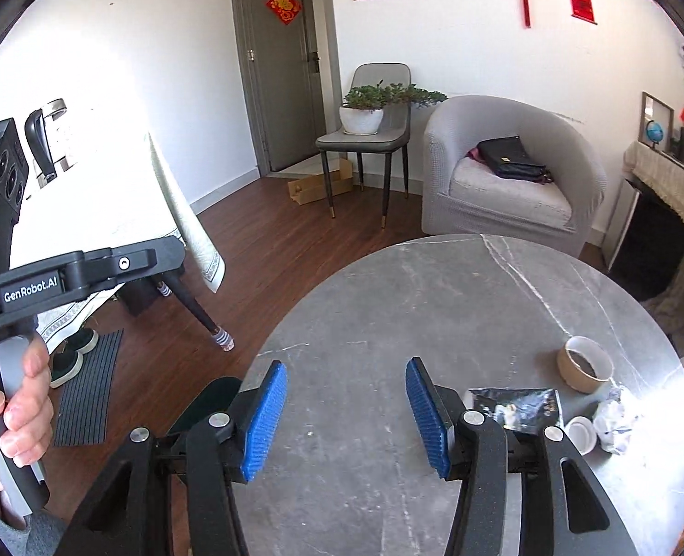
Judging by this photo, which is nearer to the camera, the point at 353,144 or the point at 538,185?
the point at 538,185

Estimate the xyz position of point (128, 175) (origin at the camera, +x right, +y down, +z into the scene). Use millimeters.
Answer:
(-426, -210, 421)

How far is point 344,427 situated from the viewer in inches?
6.86

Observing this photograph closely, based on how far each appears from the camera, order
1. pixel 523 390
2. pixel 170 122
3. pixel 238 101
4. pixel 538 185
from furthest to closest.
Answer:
pixel 238 101 → pixel 170 122 → pixel 538 185 → pixel 523 390

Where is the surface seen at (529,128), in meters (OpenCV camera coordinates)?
(0.881, -0.720, 0.989)

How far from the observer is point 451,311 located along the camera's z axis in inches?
9.74

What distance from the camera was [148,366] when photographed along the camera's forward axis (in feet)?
2.737

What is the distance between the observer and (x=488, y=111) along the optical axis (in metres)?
1.053

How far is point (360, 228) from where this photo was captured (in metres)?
1.408

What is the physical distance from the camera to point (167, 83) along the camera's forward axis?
4.187ft

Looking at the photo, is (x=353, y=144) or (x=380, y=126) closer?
(x=353, y=144)

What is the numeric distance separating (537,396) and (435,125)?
3.160 feet

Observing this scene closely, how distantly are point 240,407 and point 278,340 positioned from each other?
6.34 inches

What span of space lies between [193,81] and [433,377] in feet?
7.260

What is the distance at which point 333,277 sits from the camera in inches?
11.80

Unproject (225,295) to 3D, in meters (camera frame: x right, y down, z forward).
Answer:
(-0.482, 0.067, 1.106)

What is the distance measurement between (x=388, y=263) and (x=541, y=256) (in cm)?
20.6

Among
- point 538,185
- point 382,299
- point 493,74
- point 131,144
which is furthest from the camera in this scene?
point 493,74

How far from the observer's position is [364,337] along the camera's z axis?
0.235 metres

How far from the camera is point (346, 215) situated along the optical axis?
153.0 cm

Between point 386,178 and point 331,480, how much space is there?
1.268 metres

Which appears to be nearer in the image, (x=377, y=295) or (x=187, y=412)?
(x=377, y=295)

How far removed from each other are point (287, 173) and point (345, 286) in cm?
221.1
